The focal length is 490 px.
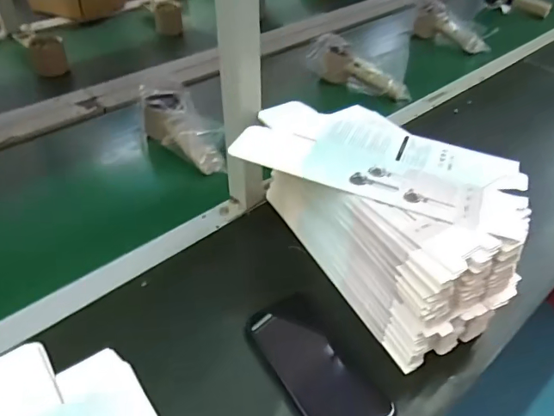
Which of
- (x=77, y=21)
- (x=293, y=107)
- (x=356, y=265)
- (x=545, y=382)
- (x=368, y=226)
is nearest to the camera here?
(x=368, y=226)

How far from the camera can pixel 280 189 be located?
0.582m

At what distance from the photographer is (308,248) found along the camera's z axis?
1.822 feet

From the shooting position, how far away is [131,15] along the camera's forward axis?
3.686 ft

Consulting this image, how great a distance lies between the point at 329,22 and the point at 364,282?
3.461 ft

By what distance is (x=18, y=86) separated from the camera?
1.053 metres

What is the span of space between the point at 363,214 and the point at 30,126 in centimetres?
54.1

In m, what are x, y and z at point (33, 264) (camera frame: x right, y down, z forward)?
(-0.335, 0.077, 0.666)

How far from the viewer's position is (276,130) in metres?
0.498

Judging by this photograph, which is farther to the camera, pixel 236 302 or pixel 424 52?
pixel 424 52

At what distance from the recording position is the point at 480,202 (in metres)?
0.424

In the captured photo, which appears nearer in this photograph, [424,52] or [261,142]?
[261,142]

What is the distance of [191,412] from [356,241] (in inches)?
8.09

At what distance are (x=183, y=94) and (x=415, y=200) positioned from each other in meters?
0.417

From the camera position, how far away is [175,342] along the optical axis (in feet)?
1.491

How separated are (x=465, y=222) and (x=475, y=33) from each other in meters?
0.738

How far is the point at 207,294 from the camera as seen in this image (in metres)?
0.499

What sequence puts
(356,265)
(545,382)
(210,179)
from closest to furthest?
(356,265), (210,179), (545,382)

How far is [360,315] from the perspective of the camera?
48.8cm

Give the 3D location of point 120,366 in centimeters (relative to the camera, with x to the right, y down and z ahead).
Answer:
(-13.9, 14.0, 43.0)

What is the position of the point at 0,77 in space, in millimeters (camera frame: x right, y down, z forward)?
(-585, -276, 1026)

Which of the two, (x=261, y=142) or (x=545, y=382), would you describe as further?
(x=545, y=382)

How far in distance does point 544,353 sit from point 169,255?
1.245 metres
